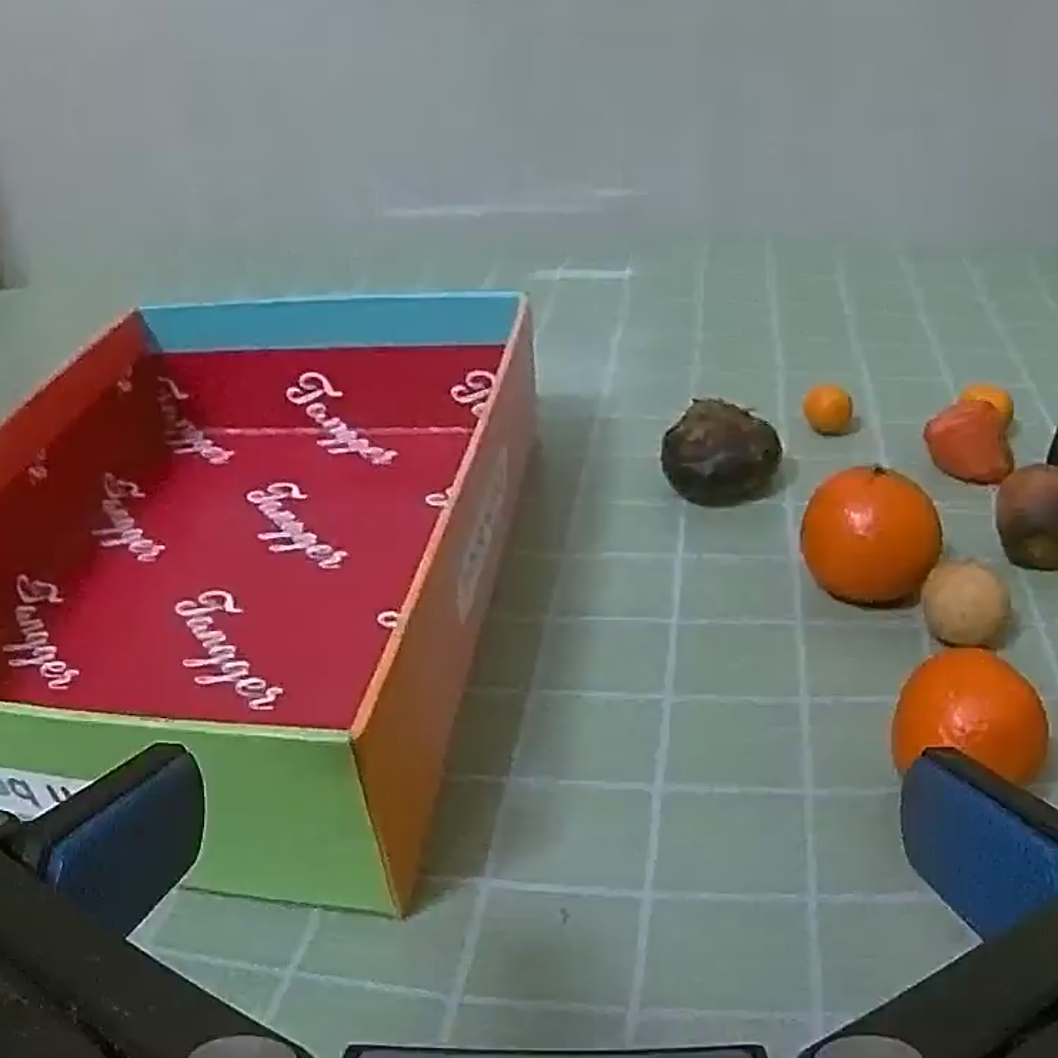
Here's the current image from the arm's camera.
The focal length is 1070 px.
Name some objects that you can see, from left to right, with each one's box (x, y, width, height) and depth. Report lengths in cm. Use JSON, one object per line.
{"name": "dark brown chestnut", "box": [660, 398, 122, 107], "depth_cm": 35.4}
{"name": "orange fruit", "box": [800, 465, 142, 140], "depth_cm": 29.2}
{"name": "orange fruit", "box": [802, 383, 53, 54], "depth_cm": 39.3}
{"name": "orange fruit", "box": [891, 647, 158, 137], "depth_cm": 22.0}
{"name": "small beige ball", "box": [921, 560, 90, 87], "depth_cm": 27.5}

